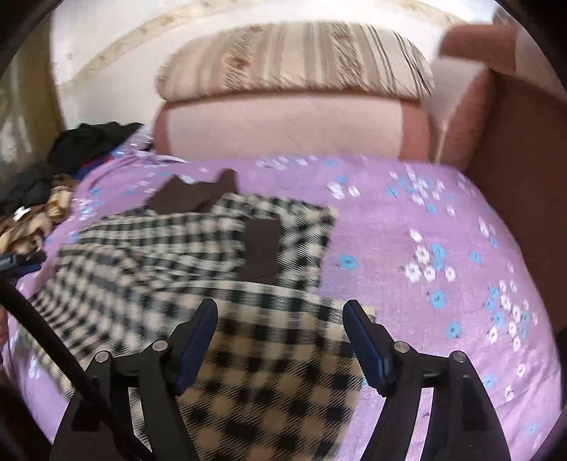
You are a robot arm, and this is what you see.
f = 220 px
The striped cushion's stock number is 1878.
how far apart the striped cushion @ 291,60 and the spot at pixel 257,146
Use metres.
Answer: 0.233m
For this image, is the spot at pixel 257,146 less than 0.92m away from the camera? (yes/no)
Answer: yes
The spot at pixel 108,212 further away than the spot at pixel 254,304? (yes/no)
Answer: yes
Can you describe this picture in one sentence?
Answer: Two black gripper fingers reach toward a black-and-cream checked garment laid out on a purple floral cloth, with a striped cushion behind it and some dark clothing off to the left.
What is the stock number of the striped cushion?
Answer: The striped cushion's stock number is 1878.
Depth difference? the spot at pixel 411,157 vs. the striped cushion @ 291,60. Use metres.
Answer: 0.086m
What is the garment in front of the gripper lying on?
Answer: A purple floral cloth
